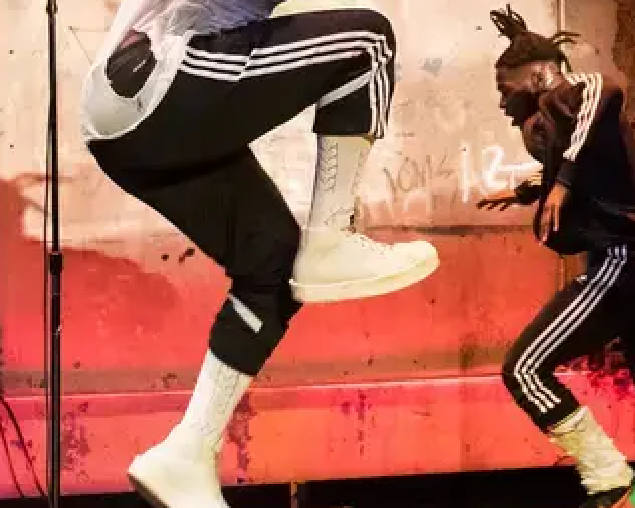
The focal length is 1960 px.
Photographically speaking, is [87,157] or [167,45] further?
[87,157]

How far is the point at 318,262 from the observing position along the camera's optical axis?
4140 mm

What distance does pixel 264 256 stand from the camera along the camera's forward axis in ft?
13.6

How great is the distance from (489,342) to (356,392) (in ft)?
2.36

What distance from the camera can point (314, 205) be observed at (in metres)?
4.18

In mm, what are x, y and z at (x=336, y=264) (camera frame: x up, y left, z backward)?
(-21, -40, -4138)

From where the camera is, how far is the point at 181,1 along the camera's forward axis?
4.03 meters

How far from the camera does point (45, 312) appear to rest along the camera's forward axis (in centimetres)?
904

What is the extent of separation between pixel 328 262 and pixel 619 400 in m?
5.91

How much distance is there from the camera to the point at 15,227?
912cm

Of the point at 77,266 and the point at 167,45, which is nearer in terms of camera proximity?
the point at 167,45

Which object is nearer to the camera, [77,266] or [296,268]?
[296,268]

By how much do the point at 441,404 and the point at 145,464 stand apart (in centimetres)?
543

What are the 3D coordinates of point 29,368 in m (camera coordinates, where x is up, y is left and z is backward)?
(-0.53, 1.33, -9.17)

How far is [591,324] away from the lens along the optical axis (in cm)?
595

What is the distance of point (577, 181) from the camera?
227 inches

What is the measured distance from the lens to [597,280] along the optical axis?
593 cm

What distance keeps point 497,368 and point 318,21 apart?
18.9 feet

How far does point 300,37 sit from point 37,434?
5.40 metres

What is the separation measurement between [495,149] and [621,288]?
368 cm

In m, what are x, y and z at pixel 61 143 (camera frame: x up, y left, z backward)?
(0.51, 1.18, -9.09)
